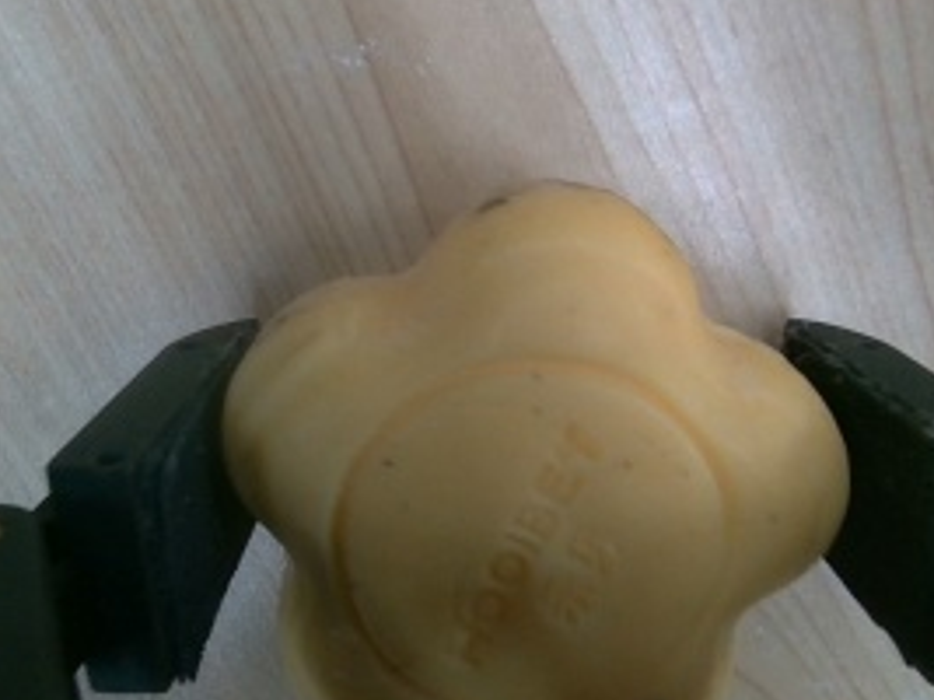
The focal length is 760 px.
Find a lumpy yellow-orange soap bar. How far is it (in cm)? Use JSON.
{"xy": [536, 460], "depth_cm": 6.2}
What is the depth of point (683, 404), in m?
0.062
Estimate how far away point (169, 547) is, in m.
0.062
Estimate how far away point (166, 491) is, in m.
0.062
